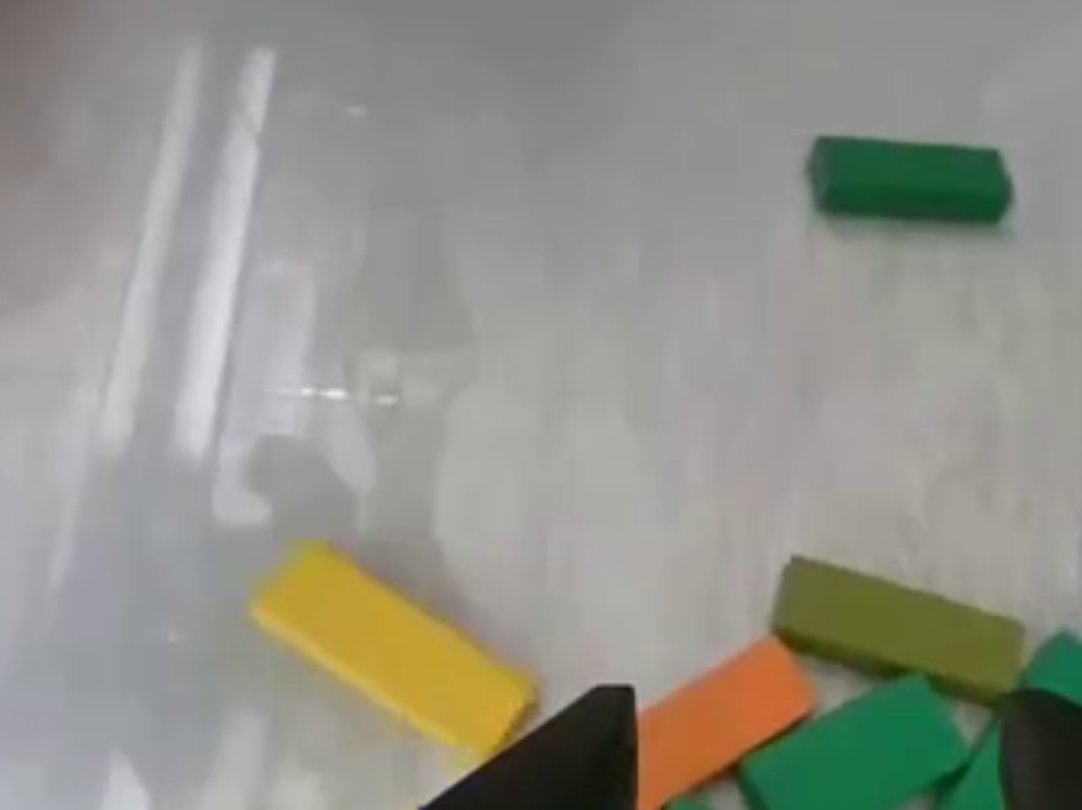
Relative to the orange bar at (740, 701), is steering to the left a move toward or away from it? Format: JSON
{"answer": "away from"}
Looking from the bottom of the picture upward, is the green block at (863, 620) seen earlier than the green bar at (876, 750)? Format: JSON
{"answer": "no"}
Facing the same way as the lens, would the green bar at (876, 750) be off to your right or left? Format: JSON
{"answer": "right"}
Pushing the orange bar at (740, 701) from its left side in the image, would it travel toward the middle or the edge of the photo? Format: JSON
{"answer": "the edge"}
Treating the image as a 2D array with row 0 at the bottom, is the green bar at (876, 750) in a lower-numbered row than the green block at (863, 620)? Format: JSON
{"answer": "yes"}
